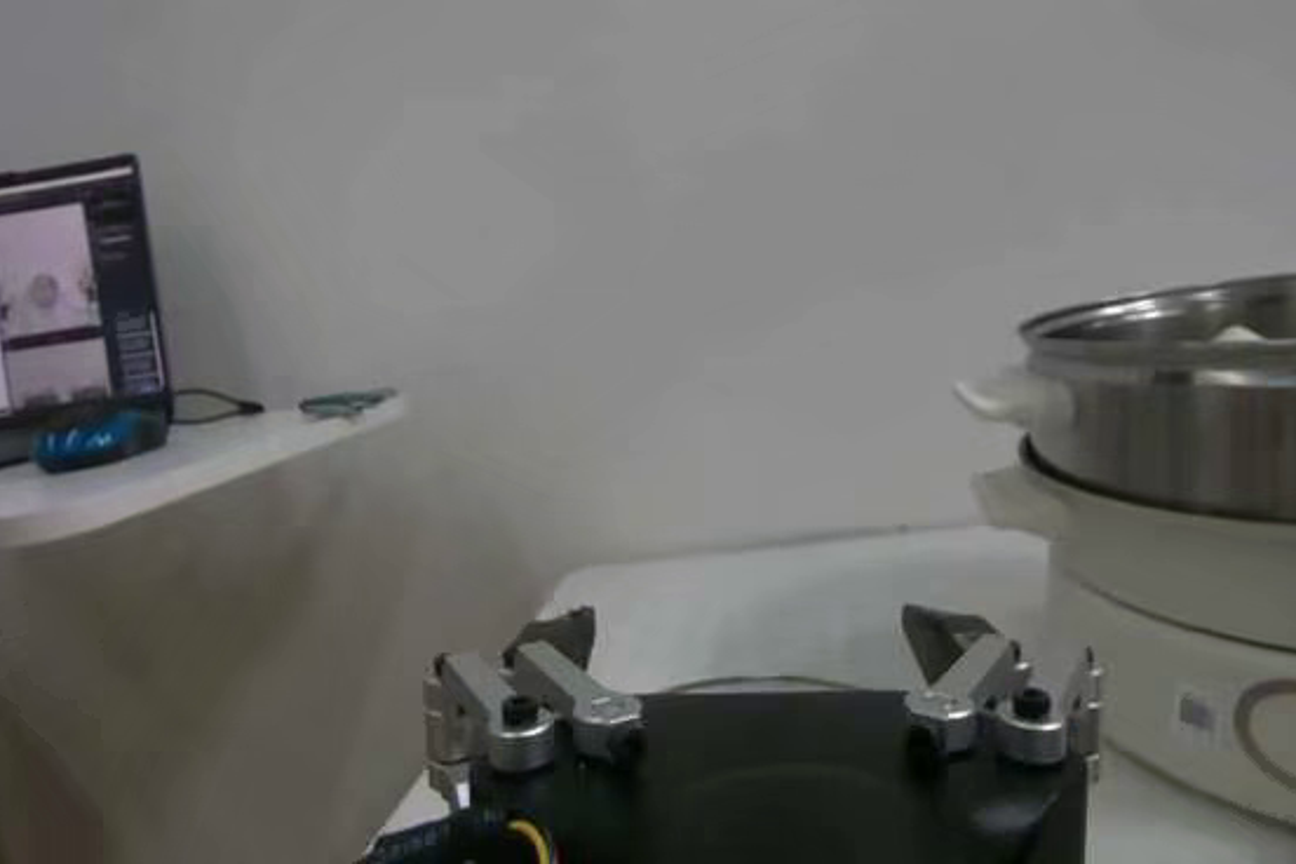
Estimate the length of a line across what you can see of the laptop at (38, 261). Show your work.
True size: about 22.8 cm
Edge pixels: (27, 173), (59, 410)
Size in pixels = sqrt((59 - 27)^2 + (410 - 173)^2) = 239 px
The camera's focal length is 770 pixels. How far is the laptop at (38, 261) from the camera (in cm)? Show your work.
Depth = focal length * true size / size in pixels = 770 * 22.8 / 239 = 73.5 cm
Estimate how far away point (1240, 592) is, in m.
0.322
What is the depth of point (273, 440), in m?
0.533
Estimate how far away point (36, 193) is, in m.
0.734
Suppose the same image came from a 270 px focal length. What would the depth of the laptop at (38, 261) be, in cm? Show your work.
Depth = focal length * true size / size in pixels = 270 * 22.8 / 239 = 25.8 cm
